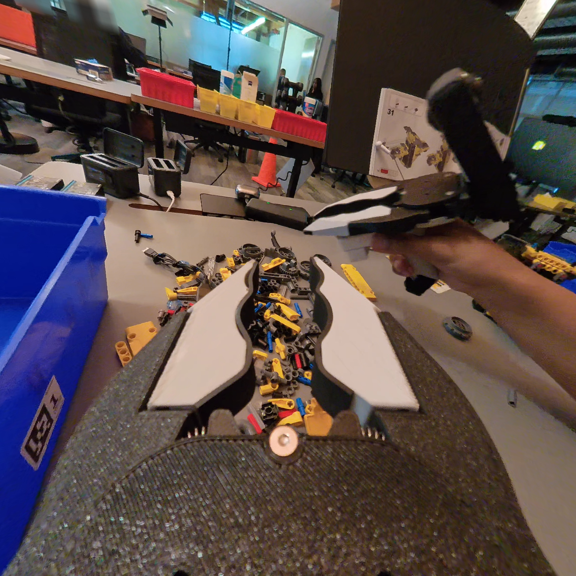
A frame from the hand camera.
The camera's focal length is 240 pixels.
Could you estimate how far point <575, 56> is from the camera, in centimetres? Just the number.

450.9

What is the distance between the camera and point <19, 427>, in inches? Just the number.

4.3

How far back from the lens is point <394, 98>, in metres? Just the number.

0.385

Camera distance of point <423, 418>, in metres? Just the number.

0.060

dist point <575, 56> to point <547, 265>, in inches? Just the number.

306.6

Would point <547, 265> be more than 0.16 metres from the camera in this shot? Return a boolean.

true

